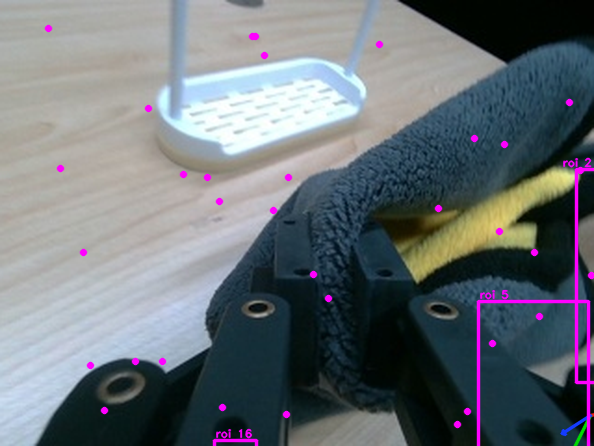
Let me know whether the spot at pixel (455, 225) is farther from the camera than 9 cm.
yes
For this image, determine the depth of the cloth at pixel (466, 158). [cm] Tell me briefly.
11.1 cm from the camera.
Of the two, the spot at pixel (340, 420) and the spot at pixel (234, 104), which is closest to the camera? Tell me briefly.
The spot at pixel (340, 420).
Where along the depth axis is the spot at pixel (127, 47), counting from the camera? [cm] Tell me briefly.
The camera is 32.3 cm from the spot at pixel (127, 47).
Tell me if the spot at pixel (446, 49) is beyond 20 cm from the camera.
yes
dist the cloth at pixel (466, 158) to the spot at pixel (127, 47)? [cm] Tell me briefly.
About 30.8 cm, straight-line.
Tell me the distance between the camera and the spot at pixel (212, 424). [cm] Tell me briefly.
4.8 cm, roughly.
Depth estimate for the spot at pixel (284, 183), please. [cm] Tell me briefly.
Roughly 25.9 cm.
